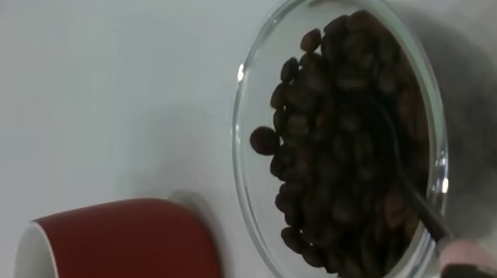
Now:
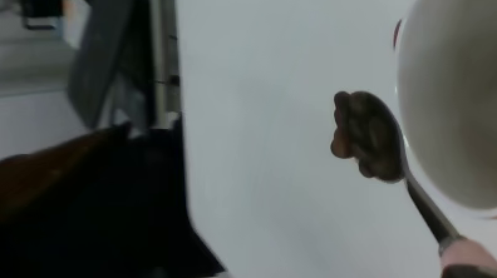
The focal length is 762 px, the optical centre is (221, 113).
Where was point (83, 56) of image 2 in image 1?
out of view
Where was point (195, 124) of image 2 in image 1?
out of view
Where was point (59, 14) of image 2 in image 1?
out of view
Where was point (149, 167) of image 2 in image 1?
out of view
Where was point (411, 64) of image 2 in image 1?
out of view
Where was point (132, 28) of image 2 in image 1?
out of view
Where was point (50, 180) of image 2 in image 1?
out of view
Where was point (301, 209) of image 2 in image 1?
out of view
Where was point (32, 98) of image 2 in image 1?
out of view
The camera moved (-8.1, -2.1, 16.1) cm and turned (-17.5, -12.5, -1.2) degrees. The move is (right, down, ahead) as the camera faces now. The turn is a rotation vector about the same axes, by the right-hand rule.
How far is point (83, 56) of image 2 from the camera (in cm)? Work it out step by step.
In image 1: out of view, so can't triangulate
Depth ≈ 149.6 cm
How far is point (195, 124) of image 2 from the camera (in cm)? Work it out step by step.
In image 1: out of view, so can't triangulate
Depth ≈ 85.5 cm
